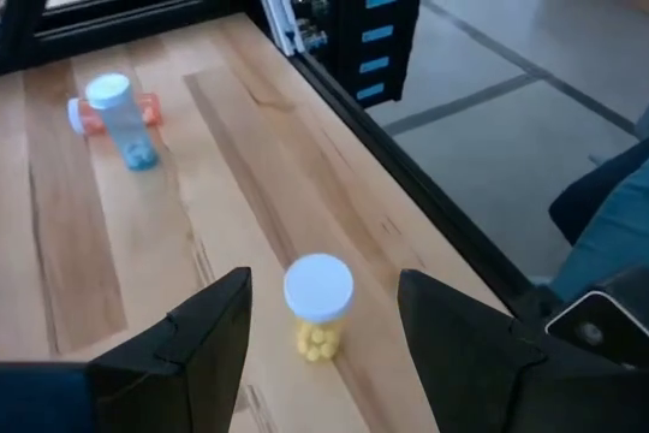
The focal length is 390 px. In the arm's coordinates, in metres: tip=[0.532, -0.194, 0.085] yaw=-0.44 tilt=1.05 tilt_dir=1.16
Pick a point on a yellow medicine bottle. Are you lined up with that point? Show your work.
Yellow medicine bottle: at (319, 319)
Where the gripper would land if lowered vertically: (331, 390)
Error right in the picture ~ -0.005 m
Error up in the picture ~ 0.009 m
Picture right, in the arm's axes = (cos(yaw), sin(yaw)) = (cos(-0.44), sin(-0.44)) = (0.905, -0.426)
Picture up, in the arm's axes = (-sin(yaw), cos(yaw)) = (0.426, 0.905)
Move = error right * picture right + error up * picture up = -0.005 * (0.905, -0.426) + 0.009 * (0.426, 0.905) = (-0.001, 0.010) m
New position = tip + move = (0.532, -0.194) + (-0.001, 0.010) = (0.531, -0.184) m
Length of the move = sqrt((-0.001)**2 + 0.010**2) = 0.010 m
Lined up (within 0.02 m)? 0.010 < 0.02, so yes
